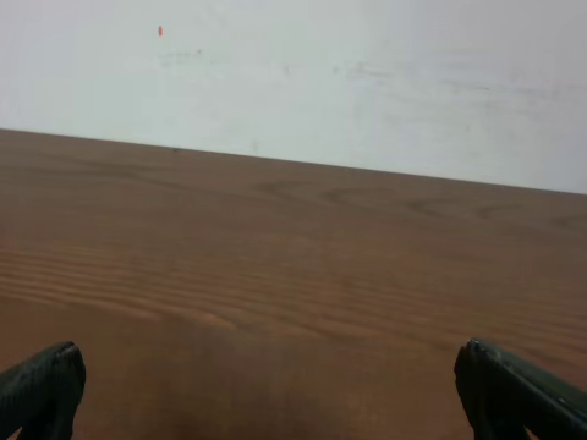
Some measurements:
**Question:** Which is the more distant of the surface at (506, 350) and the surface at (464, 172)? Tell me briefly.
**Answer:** That would be the surface at (464, 172).

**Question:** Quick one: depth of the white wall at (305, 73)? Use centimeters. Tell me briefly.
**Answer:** The depth is 54.7 cm.

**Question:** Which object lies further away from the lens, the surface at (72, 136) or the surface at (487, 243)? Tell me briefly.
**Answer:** The surface at (72, 136) is deeper.

